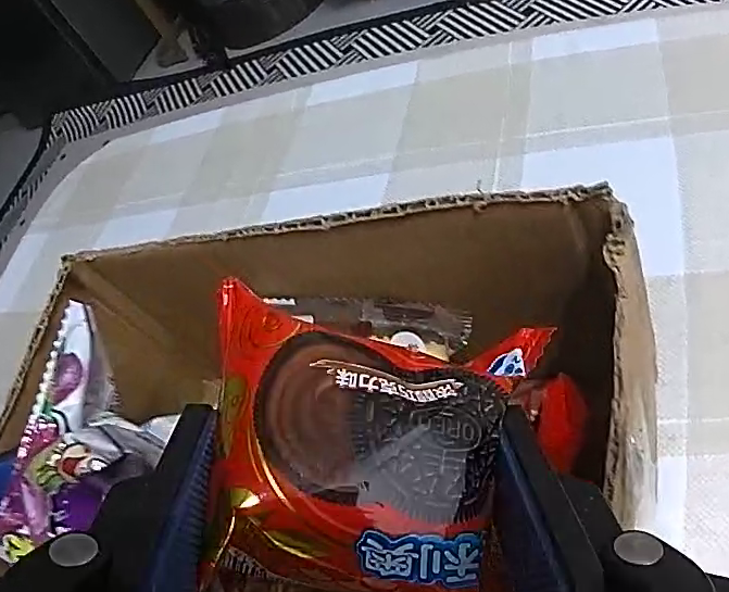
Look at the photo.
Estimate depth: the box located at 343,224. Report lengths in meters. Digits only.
0.194
